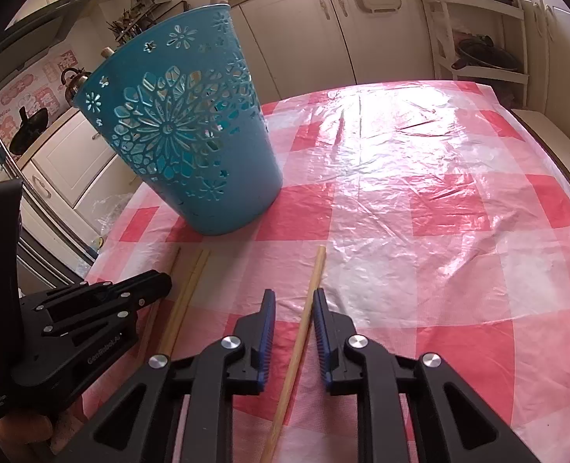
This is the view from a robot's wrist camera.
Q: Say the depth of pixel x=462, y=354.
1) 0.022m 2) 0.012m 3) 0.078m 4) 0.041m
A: 3)
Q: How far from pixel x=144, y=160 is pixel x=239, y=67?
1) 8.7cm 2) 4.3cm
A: 1)
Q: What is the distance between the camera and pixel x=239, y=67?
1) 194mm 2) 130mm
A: 2)
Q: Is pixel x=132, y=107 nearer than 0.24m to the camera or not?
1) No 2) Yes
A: 2)
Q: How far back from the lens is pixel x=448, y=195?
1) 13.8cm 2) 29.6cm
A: 1)
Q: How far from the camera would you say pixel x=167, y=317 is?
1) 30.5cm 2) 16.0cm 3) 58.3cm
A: 2)
